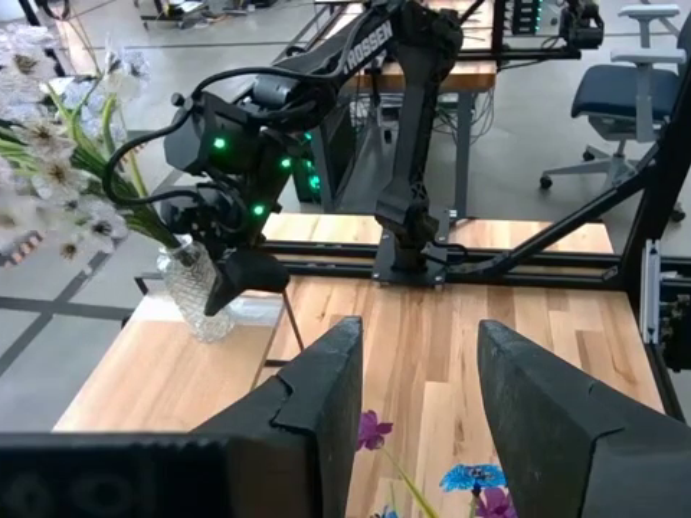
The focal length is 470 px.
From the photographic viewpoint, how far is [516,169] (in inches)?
100.48

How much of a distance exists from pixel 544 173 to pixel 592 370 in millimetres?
2005

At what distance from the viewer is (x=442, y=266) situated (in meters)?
0.800

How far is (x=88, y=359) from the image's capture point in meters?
1.908

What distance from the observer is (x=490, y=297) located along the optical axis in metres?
0.768

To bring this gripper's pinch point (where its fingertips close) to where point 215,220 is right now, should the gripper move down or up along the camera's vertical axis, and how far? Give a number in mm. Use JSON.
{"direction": "up", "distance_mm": 59}

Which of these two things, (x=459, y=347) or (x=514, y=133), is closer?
(x=459, y=347)

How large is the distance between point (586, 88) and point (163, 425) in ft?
7.596

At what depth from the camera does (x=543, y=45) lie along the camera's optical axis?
1658mm

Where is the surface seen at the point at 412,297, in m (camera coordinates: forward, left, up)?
(0.791, -0.115, -0.065)

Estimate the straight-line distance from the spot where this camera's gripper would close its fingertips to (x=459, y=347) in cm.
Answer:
62.1

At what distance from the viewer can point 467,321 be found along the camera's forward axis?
28.87 inches

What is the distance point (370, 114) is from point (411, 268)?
6.582ft

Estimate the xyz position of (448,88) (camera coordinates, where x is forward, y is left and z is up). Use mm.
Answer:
(1580, -356, 587)

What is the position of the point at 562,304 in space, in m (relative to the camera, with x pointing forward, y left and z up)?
(0.736, -0.356, -0.075)

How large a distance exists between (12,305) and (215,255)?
2.182 meters

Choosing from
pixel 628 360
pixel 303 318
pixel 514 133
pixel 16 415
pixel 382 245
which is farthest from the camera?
pixel 514 133

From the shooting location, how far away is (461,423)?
0.603 meters

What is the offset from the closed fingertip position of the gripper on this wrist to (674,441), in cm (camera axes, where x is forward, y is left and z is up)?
(-5.6, -2.0, -0.2)

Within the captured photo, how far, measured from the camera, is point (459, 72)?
61.67 inches

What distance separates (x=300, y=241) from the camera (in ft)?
3.021

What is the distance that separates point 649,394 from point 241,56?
412.6cm

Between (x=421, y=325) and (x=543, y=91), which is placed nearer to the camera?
(x=421, y=325)

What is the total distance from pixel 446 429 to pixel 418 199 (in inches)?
13.24

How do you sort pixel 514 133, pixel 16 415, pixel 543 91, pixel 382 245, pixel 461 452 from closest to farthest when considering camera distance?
pixel 461 452 → pixel 382 245 → pixel 16 415 → pixel 514 133 → pixel 543 91

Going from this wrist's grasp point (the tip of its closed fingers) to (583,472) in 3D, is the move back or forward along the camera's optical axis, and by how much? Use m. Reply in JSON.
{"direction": "back", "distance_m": 0.050}

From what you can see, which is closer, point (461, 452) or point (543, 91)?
point (461, 452)
